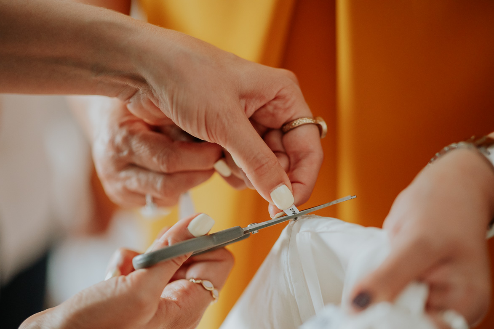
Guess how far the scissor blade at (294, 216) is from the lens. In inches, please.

8.2 inches

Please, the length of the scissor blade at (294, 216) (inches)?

2.4 inches

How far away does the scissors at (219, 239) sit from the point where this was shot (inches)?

7.5 inches

